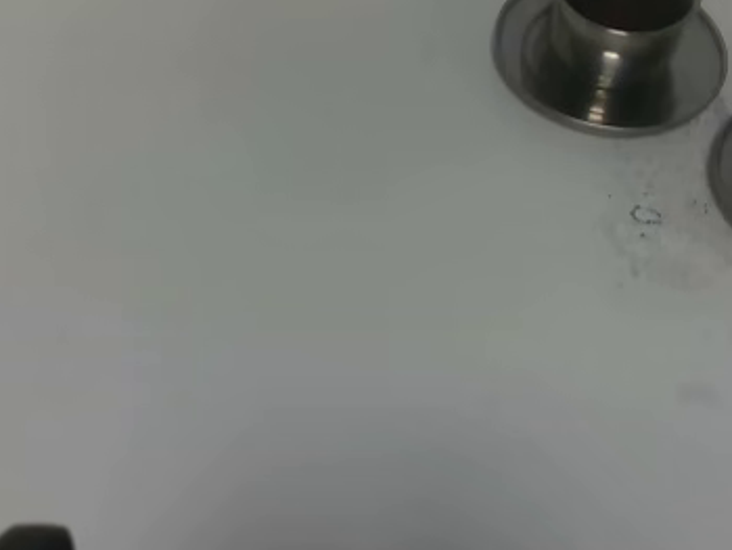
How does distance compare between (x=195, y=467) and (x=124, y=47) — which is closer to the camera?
(x=195, y=467)

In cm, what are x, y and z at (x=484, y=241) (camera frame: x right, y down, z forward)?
(4.3, -1.2, 45.7)

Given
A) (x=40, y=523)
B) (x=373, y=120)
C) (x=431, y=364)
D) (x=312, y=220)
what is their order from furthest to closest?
(x=373, y=120) → (x=312, y=220) → (x=431, y=364) → (x=40, y=523)

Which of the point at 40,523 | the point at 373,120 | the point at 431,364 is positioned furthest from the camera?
the point at 373,120

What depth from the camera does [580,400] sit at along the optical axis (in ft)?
1.37

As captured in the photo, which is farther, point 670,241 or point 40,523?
point 670,241

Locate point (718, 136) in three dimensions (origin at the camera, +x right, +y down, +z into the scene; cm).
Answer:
(13.8, -5.4, 49.2)

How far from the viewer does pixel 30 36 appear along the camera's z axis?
51.0cm

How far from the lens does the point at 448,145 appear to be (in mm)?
486

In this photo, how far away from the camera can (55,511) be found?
384mm

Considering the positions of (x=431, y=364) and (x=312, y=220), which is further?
(x=312, y=220)

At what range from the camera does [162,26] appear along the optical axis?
51.8 cm

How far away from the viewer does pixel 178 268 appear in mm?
441

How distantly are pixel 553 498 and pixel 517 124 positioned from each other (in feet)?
0.54

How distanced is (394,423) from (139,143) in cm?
15.2

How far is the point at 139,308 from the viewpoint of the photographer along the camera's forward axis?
1.413ft

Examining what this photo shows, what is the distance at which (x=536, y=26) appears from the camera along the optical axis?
512 millimetres

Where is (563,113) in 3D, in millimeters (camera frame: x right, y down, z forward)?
(77, -63, 490)

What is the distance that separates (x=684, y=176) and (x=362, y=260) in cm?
13.1

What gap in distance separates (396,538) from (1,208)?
0.19m

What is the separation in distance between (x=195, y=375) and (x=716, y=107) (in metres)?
0.24

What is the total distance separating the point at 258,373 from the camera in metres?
0.42

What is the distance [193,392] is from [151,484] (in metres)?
0.04
